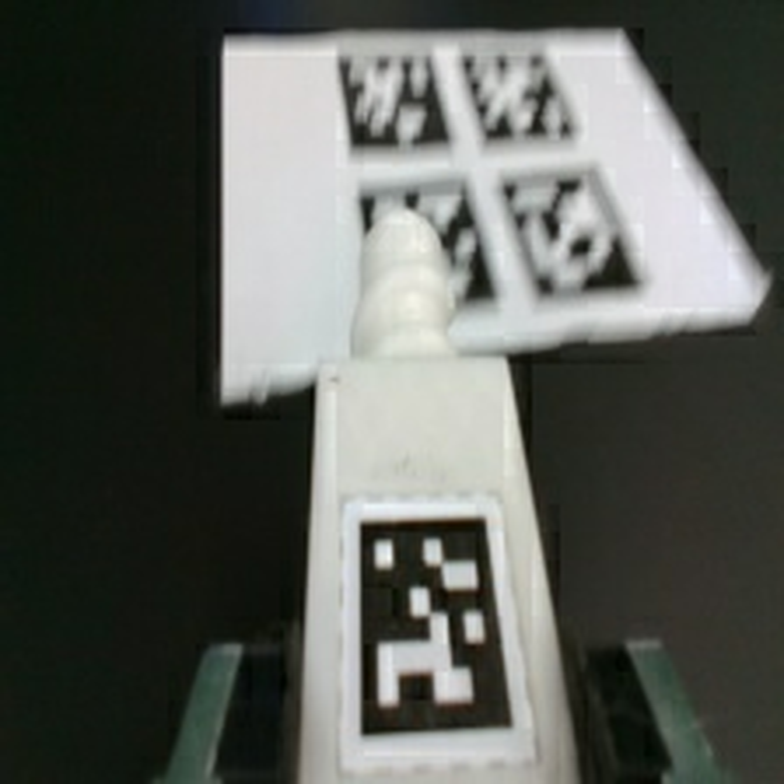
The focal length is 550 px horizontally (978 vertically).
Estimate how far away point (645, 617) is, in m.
0.156
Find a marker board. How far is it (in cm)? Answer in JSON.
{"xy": [299, 211], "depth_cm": 21.5}
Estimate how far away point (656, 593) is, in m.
0.159
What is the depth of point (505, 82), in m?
0.277
